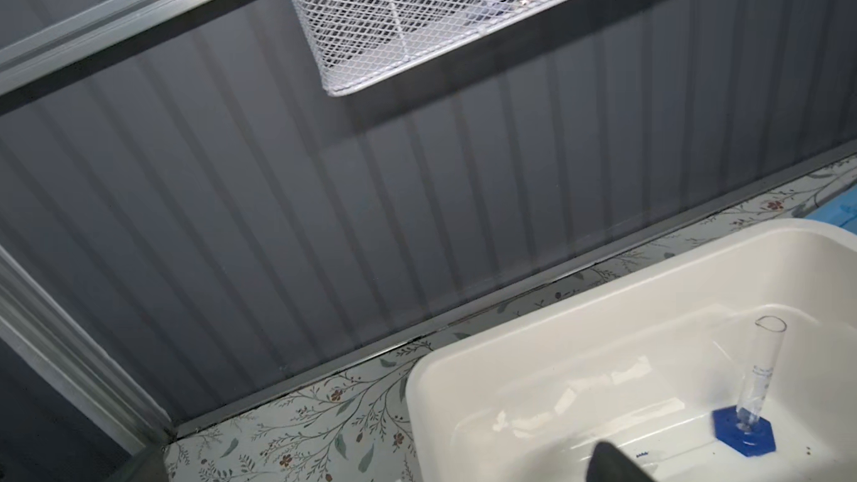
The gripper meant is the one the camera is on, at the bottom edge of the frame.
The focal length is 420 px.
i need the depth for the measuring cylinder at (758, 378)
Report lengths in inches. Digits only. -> 12.8
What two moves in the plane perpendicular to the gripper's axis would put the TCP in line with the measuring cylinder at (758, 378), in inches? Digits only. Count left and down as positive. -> [-11.7, 6.1]
